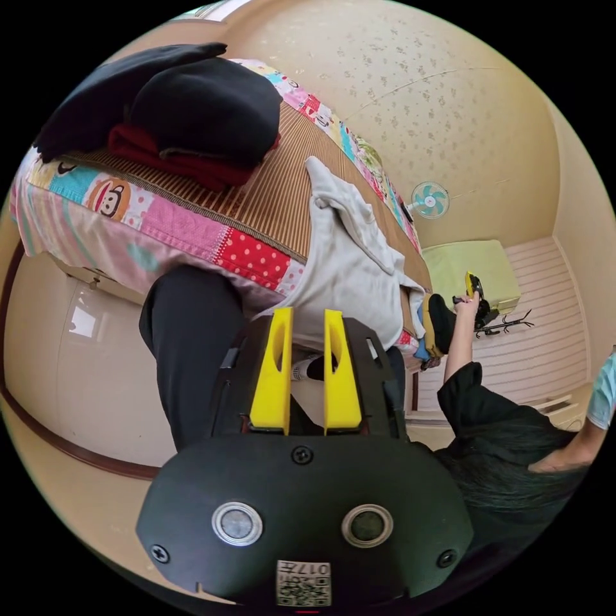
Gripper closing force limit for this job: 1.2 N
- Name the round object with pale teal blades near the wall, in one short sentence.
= It is an electric fan.
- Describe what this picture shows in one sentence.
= A fisheye view from a gripper with yellow fingers shows a bedroom where clothes lie on a bed with a striped brown mat and a colourful patterned cover, with a person in black at the right.
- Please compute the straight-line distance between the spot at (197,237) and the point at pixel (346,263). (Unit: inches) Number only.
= 16.1
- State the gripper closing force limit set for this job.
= 1.2 N
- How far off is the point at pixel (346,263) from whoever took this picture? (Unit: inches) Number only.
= 21.1
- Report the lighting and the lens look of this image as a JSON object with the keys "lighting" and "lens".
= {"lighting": "bright indoor light", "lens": "circular fisheye with black corners"}
